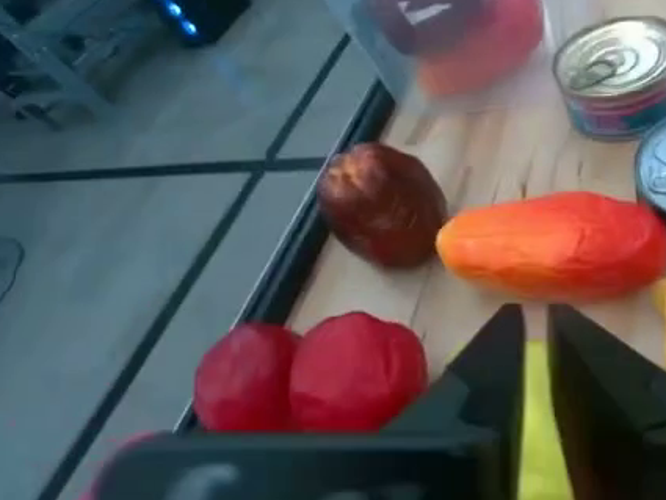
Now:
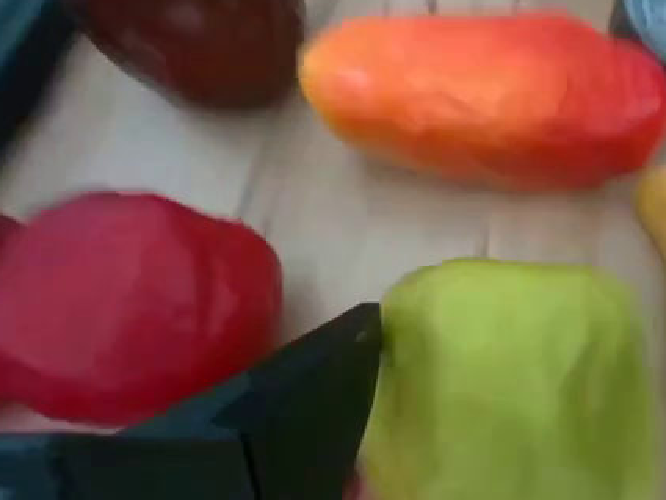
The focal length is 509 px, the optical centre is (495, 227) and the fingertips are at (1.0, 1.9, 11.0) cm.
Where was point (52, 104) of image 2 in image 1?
[316, 272]
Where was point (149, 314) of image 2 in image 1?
[362, 370]
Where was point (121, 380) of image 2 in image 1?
[355, 404]
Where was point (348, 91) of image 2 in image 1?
[462, 252]
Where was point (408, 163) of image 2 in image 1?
[501, 288]
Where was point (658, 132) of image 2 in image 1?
[658, 255]
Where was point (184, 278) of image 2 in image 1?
[376, 354]
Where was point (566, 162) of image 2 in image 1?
[595, 279]
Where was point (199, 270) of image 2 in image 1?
[383, 349]
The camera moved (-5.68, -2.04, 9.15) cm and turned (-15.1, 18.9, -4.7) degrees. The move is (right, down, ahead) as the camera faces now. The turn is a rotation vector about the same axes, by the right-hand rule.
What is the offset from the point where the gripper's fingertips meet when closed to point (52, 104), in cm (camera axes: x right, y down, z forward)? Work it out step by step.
In image 1: (316, 272)
Lens distortion: small, but there's too little parallax to triangulate reliably
Estimated depth ≈ 19.7 cm
Right of the camera ≈ -17.4 cm
Down from the camera ≈ -4.8 cm
Offset = (right, down, depth) − fingertips = (-17.4, -4.8, 19.7) − (1.0, 1.9, 11.0) = (-18.4, -6.7, 8.7) cm
Is that point where the fingertips would close? no
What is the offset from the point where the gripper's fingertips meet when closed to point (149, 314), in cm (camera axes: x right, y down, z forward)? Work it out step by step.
In image 1: (362, 370)
Lens distortion: small
Without the rotation = (362, 370) rotated by (15.1, -18.9, 4.7) degrees = (159, 222)
Disparity in y = 222 − 314 = -92 px
Pixels from centre = 222 − 227 = -5 px
Depth = (focal length × move down − pixels from centre × move ahead) / disparity = (509 × (-2.04) − (-5) × 9.15) / (-92) = (-1038.36 − (-45.75)) / (-92) = -992.61 / (-92) = 10.8 cm
Right of the camera = (x − centre x) × depth / focal length = (149 − 495) × 10.8 / 509 = -7.3 cm
Down from the camera = (y − centre y) × depth / focal length = (314 − 227) × 10.8 / 509 = 1.8 cm
Offset = (right, down, depth) − fingertips = (-7.3, 1.8, 10.8) − (1.0, 1.9, 11.0) = (-8.3, -0.1, -0.2) cm
Is that point where the fingertips would close? no
